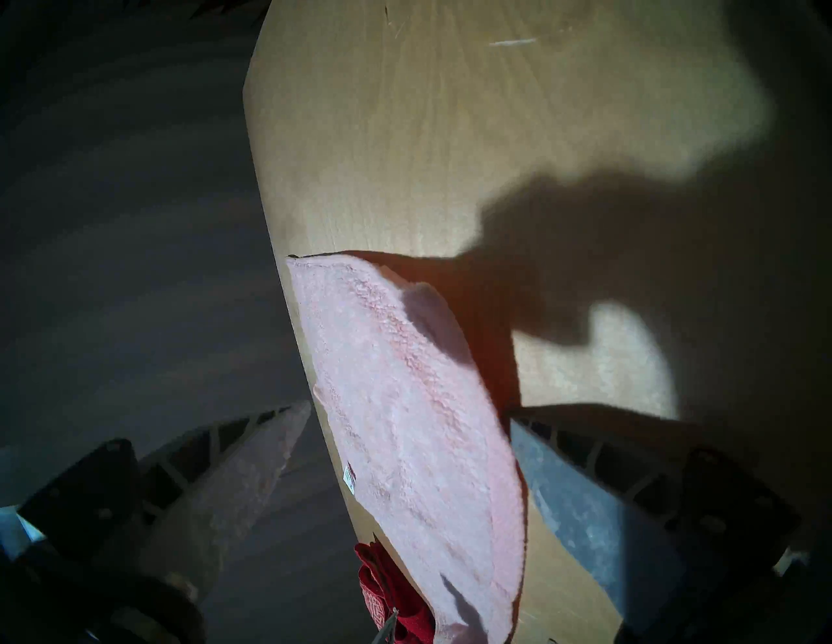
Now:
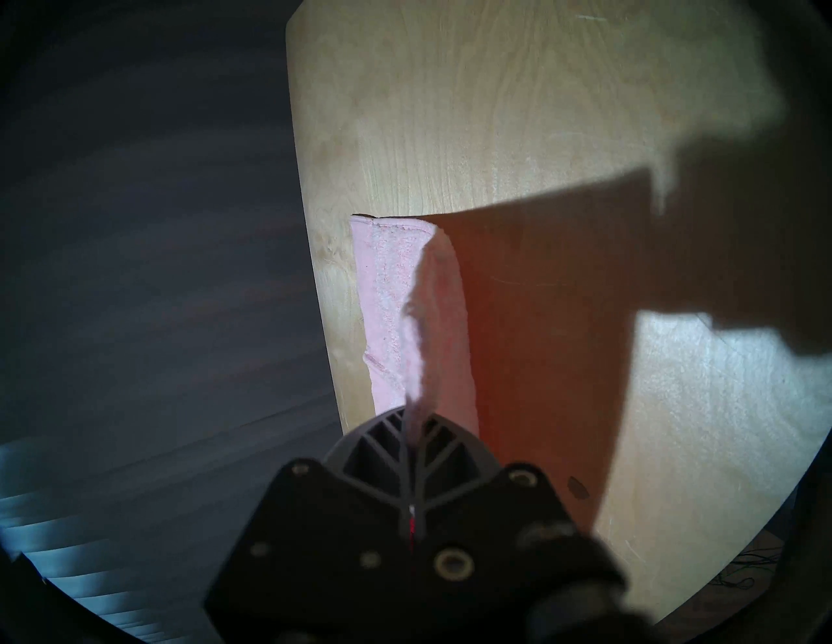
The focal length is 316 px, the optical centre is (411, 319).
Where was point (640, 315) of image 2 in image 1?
moved
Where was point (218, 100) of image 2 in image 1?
[203, 168]
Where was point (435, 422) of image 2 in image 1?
on the gripper
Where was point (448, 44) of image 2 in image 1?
[356, 115]
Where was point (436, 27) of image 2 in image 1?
[344, 93]
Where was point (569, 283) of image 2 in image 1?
hidden
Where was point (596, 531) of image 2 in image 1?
out of view
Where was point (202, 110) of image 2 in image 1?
[188, 179]
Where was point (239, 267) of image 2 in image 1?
[237, 330]
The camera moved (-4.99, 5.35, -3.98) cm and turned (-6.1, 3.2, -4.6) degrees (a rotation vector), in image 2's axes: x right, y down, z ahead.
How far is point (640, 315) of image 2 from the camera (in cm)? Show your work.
In image 1: it moved, so can't triangulate
Depth: about 13.5 cm
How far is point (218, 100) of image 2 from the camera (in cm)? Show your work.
In image 1: (203, 168)
Lens distortion: too large to triangulate
Depth: about 73.7 cm
